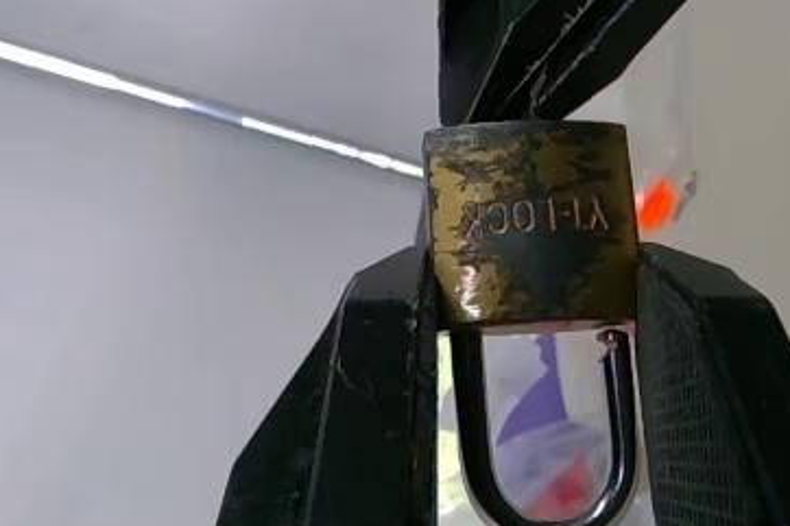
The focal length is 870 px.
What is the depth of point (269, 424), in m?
0.068
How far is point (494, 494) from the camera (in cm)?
10.9
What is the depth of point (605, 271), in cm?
9.6
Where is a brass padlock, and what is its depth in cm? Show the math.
Position in the image: (531, 204)
Edges: (450, 342), (619, 327)
Span in the image = √((619 − 450)² + (342 − 327)²) = 170 px
Physical span ≈ 2.0 cm
Distance from the camera = focal length × physical span ÷ span in the image = 870 × 2.0 ÷ 170 = 10.2 cm
